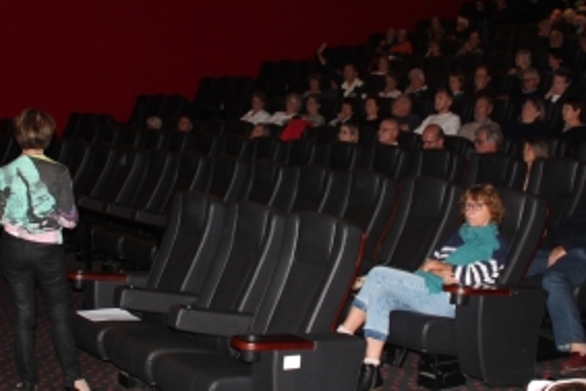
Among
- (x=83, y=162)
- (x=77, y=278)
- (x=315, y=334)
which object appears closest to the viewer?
(x=315, y=334)

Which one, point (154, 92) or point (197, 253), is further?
point (154, 92)

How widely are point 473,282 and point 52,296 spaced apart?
67.7 inches

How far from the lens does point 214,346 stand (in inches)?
156

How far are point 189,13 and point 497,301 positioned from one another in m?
8.60

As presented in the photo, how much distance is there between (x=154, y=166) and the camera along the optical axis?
24.0ft

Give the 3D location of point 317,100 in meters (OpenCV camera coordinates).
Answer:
(0.23, -0.90, 9.63)

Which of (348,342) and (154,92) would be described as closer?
(348,342)

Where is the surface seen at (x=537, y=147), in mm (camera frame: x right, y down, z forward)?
(1381, -272, 5845)

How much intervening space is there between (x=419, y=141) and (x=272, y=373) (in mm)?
4330

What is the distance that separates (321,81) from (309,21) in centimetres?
250

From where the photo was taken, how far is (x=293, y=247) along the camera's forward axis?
12.6 ft

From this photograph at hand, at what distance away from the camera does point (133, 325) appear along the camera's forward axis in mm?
4087

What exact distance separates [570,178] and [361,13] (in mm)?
8615

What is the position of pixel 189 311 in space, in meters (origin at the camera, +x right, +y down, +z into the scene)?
(-0.38, 0.42, 3.69)

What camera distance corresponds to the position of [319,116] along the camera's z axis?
939 cm

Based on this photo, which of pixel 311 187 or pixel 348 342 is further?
pixel 311 187

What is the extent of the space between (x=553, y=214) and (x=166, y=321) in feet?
7.28

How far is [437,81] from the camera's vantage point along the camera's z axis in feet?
31.6

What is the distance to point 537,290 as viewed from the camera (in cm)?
424

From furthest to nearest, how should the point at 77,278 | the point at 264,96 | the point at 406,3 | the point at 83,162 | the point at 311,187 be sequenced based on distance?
the point at 406,3 > the point at 264,96 > the point at 83,162 > the point at 311,187 > the point at 77,278

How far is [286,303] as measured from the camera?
377 cm

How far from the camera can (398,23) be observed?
45.8 feet
